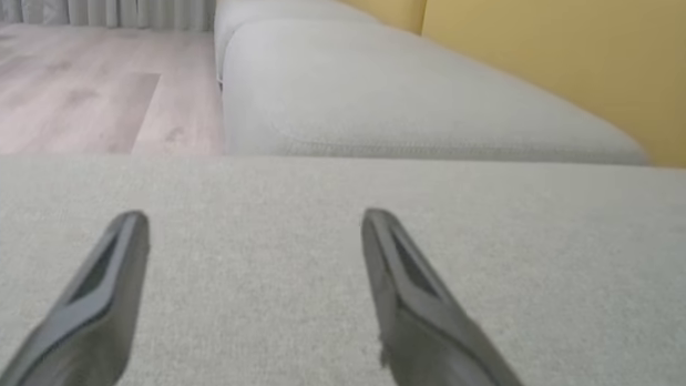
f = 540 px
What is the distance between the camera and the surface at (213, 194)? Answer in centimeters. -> About 40 centimeters
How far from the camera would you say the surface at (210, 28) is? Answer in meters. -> About 3.59 meters
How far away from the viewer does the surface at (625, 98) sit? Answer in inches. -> About 36 inches
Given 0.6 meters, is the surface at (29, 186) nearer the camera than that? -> Yes
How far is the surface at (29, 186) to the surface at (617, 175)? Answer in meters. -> About 0.52 meters
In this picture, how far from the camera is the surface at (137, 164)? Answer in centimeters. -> About 45 centimeters
